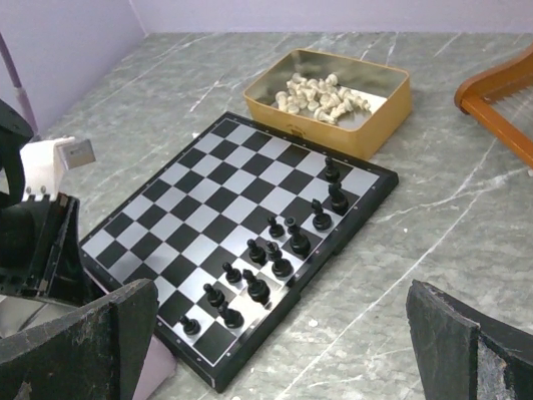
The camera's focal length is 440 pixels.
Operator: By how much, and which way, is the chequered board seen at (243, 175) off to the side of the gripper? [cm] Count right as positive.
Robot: -6.0
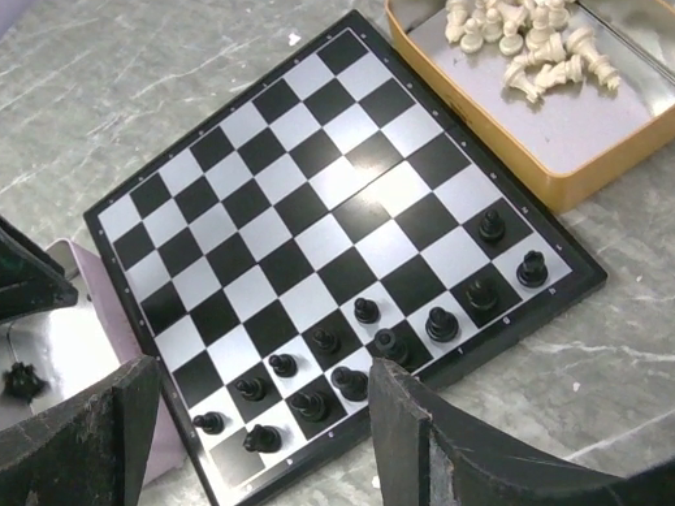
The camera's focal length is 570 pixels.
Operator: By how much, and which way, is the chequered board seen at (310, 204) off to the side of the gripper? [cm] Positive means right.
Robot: 2.3
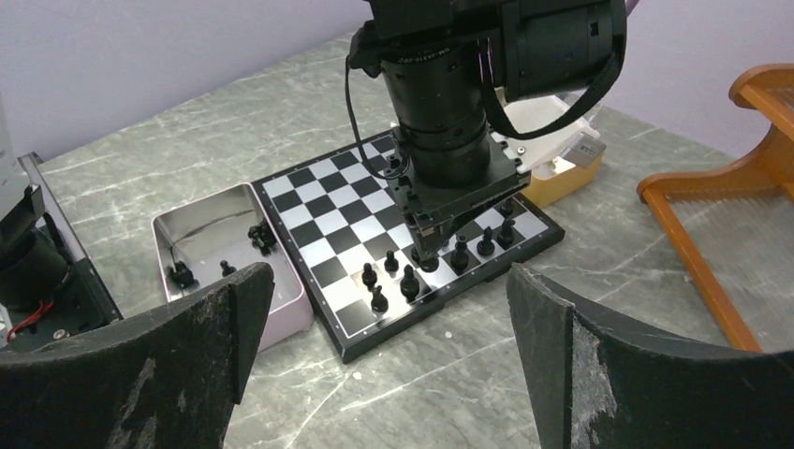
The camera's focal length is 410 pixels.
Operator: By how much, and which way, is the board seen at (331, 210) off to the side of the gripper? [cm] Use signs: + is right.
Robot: -8.3
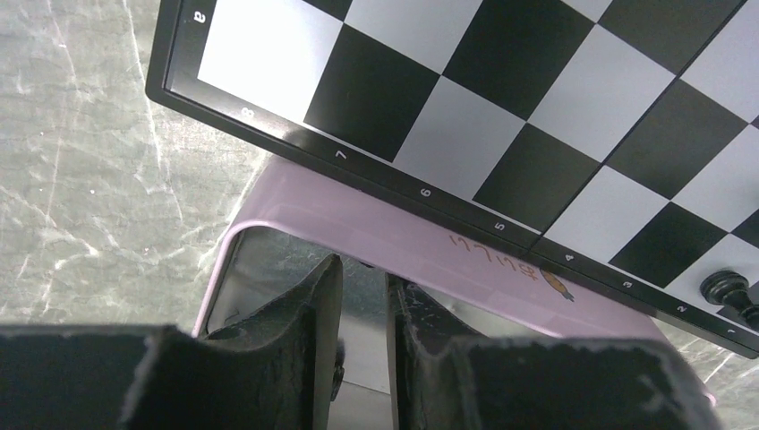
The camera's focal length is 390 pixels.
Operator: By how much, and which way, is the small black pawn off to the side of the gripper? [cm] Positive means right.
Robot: 14.5
